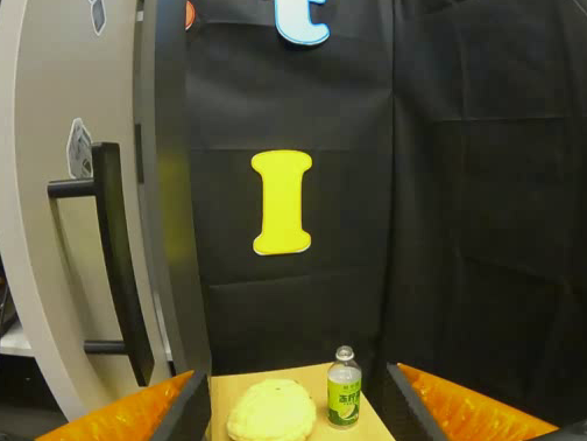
Give the depth of the spot at pixel [563, 53] relative to the camera. Roughly is fine. Use a full sentence.

Looking through the camera, the spot at pixel [563, 53] is about 53 cm away.

200 cm — is the small green bottle at [342, 387] closer than that to the camera? Reply YES or NO.

YES

How far off is the spot at pixel [412, 169] from whoever took this picture? Roughly is fine. Use a full sentence.

The camera sees the spot at pixel [412, 169] at a depth of 107 cm.

The spot at pixel [404, 165] and the spot at pixel [210, 84]: which of them is farther from the lens? Use a full sentence.

Between the spot at pixel [404, 165] and the spot at pixel [210, 84], the more distant from the lens is the spot at pixel [404, 165].

If I'm looking through this camera, how far away is the spot at pixel [320, 189]? Roughly is fine. Use a full sentence.

The distance between the lens and the spot at pixel [320, 189] is 110 cm.

Relative to the camera, is the spot at pixel [419, 291] farther off than the spot at pixel [509, 261]? Reply YES or NO.

YES

